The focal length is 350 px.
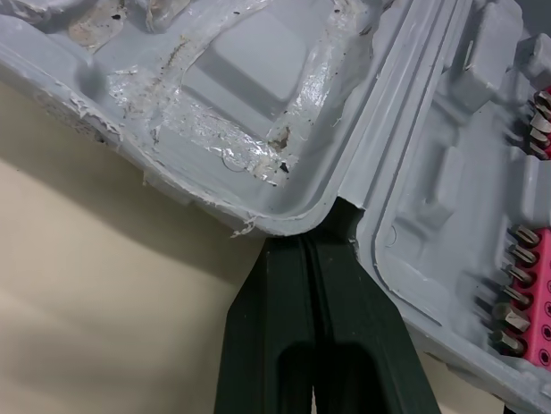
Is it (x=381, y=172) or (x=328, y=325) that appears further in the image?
(x=381, y=172)

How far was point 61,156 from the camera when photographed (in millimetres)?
87

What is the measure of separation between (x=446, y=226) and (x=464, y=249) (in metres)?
0.01

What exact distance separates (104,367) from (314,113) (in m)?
0.09

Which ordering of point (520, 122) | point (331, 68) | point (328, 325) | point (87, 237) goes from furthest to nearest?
point (520, 122) > point (331, 68) > point (87, 237) > point (328, 325)

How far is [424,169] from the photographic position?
0.385 ft

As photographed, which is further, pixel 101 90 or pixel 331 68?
pixel 331 68

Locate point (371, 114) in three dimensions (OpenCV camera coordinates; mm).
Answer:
(27, -26, 100)

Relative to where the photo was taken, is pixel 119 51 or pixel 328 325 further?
pixel 119 51

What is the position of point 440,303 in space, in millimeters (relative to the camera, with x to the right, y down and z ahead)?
(42, 25, 90)

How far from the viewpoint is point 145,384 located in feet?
0.26

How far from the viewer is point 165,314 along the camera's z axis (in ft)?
0.28

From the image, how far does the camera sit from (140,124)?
87 mm

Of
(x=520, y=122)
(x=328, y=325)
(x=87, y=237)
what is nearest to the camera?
(x=328, y=325)

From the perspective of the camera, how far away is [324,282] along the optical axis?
0.07m

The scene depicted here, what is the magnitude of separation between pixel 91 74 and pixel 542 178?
0.491 feet

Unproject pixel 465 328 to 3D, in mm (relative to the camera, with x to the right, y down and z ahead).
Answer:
(59, 38, 108)

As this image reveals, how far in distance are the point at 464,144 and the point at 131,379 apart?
0.429 feet

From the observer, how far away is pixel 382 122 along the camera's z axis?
0.10m

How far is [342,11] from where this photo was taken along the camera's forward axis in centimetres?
12.8

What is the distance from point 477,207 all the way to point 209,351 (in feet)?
0.34

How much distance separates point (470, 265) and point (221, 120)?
0.304 ft

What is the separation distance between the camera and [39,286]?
0.08 meters
